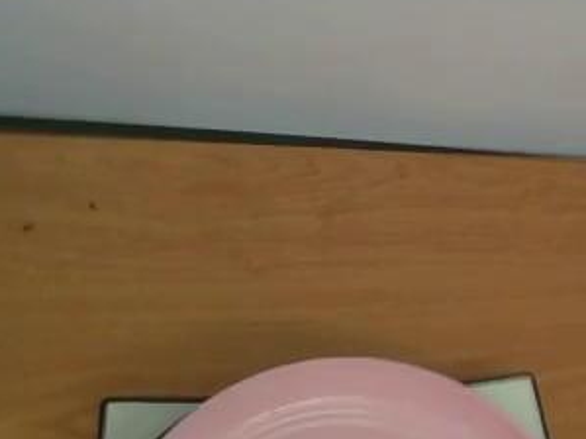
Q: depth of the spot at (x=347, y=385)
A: 34.4 cm
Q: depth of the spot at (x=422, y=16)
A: 47.1 cm
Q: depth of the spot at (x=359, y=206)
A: 49.2 cm
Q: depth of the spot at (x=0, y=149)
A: 50.1 cm
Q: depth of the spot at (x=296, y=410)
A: 34.0 cm
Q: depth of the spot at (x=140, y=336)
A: 42.0 cm
